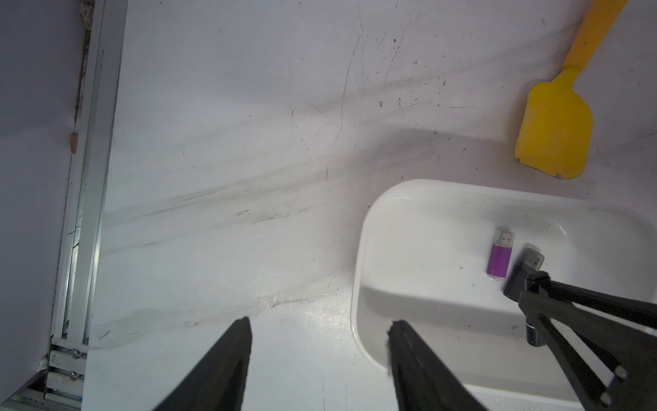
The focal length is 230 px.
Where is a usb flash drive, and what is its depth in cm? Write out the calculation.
Position in the image: (500, 254)
Endpoints: (495, 277), (505, 231)
Apparent span = √((505 - 495)² + (277 - 231)²) = 47 px
Physical span ≈ 4.8 cm
Distance = focal length · physical span / apparent span = 230 · 4.8 / 47 = 23.5 cm
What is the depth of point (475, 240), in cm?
25.1
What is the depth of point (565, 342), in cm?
16.4
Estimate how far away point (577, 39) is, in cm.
22.5
